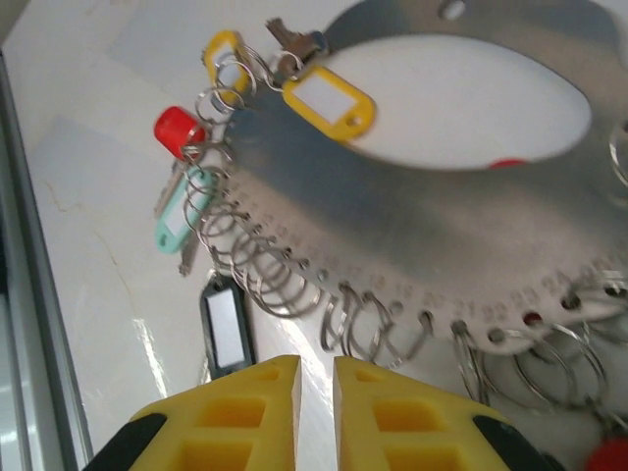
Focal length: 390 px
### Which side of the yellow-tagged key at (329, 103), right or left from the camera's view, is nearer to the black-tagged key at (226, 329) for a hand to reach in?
Left

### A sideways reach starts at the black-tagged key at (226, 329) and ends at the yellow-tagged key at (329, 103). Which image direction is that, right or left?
Right

